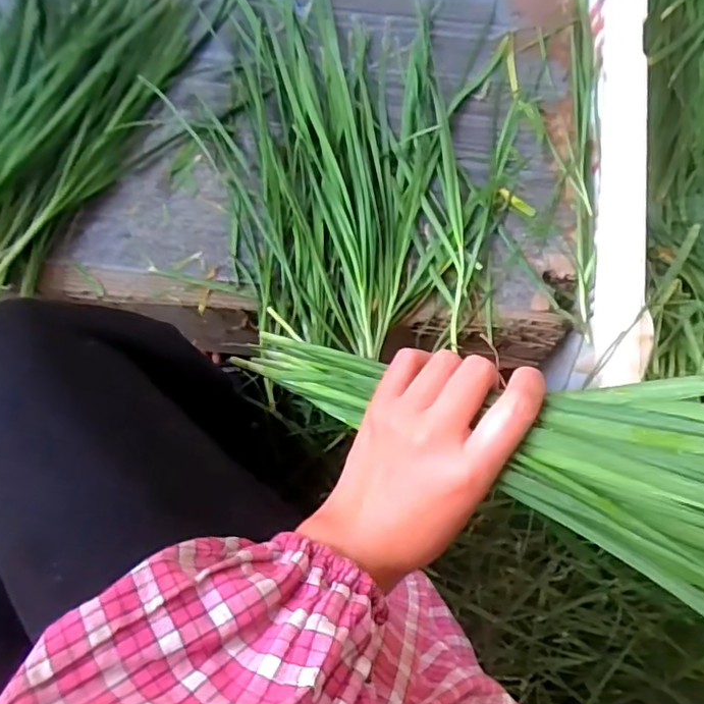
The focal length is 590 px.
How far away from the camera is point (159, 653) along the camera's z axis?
20.6 cm

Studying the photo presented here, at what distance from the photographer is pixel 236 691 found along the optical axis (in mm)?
204

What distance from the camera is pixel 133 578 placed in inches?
8.41

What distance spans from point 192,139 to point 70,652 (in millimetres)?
404

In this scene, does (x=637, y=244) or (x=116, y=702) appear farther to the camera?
(x=637, y=244)

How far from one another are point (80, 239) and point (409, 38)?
1.110 ft

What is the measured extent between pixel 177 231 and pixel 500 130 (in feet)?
0.935

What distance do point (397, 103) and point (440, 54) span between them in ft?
0.215

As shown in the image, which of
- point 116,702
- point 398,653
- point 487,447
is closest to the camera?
point 116,702

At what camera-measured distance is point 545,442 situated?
0.760 feet

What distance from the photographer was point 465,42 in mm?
535

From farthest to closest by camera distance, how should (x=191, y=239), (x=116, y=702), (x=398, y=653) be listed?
(x=191, y=239), (x=398, y=653), (x=116, y=702)

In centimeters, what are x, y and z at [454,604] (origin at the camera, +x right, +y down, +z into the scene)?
(10.4, 25.6, 61.0)

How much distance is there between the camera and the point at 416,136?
0.499 metres

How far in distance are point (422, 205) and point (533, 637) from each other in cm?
45.5

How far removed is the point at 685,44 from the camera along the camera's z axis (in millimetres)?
593

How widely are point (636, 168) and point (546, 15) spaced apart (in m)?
0.219

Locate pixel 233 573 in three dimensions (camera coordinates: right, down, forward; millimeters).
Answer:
(-46, 85, 227)

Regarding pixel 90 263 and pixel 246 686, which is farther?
pixel 90 263

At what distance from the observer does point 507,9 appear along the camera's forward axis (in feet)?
1.816

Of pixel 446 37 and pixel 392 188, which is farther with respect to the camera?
pixel 446 37

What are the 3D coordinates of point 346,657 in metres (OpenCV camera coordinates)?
(-0.002, 0.114, 0.222)

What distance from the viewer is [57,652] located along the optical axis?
19.3 centimetres
